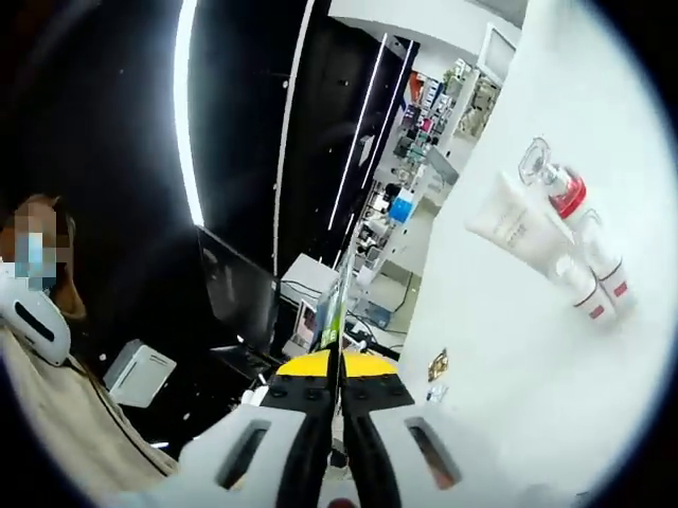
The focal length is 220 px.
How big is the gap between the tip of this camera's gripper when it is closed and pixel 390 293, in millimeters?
3798

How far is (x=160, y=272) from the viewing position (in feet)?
6.086

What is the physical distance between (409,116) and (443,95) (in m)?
0.983

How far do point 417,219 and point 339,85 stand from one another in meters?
2.628

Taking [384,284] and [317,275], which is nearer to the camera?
[384,284]

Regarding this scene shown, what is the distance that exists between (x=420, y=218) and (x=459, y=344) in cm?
251.4

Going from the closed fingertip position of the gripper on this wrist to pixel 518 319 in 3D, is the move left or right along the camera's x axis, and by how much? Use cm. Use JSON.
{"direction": "right", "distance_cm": 25.4}

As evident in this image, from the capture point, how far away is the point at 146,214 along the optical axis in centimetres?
145.0

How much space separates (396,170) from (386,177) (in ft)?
1.119

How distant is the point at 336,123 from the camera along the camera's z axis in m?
3.637

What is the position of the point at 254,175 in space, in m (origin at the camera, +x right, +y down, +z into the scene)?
(-1.051, -1.010, 2.604)

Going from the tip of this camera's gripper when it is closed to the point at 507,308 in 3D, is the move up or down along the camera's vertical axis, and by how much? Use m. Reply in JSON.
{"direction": "down", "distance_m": 0.033}

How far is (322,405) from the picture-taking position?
0.208 feet

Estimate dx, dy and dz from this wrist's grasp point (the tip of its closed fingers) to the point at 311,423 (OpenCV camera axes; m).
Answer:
(-0.019, -0.002, -0.073)

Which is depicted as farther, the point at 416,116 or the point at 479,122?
the point at 416,116

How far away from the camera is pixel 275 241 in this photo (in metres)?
4.055

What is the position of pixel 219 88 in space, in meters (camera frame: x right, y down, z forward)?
(-1.068, -1.514, 1.405)

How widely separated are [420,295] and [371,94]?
189.54 inches

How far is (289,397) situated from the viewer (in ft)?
0.215

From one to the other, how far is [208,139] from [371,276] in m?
3.222

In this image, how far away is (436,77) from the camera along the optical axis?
3.447 m

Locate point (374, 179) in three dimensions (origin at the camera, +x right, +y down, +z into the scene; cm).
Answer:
(101.0, -199.4, 568.9)

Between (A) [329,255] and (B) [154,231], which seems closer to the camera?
(B) [154,231]

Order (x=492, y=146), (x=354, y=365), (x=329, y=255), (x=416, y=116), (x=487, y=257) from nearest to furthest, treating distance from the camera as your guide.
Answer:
1. (x=354, y=365)
2. (x=487, y=257)
3. (x=492, y=146)
4. (x=416, y=116)
5. (x=329, y=255)

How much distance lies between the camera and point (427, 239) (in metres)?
2.681

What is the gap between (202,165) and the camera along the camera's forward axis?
1.804 meters

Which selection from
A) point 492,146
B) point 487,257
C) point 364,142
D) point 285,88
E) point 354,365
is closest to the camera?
point 354,365
